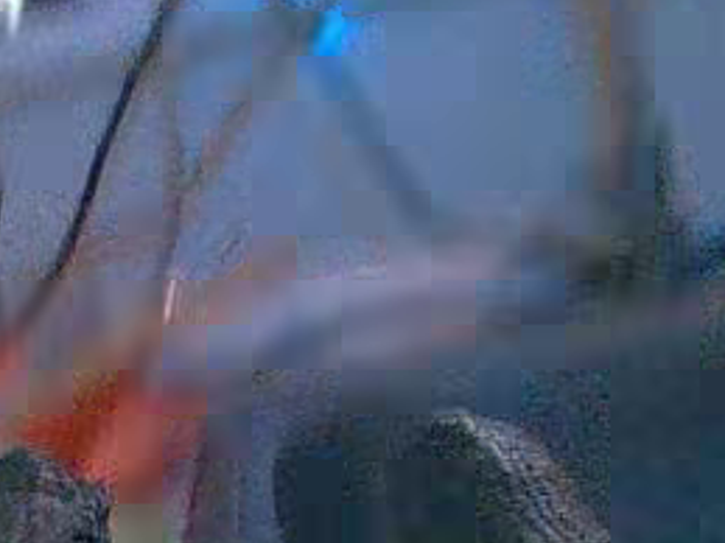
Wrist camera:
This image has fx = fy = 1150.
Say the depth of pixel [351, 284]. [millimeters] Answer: approx. 683 mm
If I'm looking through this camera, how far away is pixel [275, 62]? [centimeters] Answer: approx. 65.7 cm
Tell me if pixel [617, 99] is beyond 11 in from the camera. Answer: yes
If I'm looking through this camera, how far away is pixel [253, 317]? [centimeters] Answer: approx. 67.7 cm
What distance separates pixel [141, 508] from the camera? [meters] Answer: approx. 0.451 m
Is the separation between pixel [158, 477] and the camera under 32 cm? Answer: no
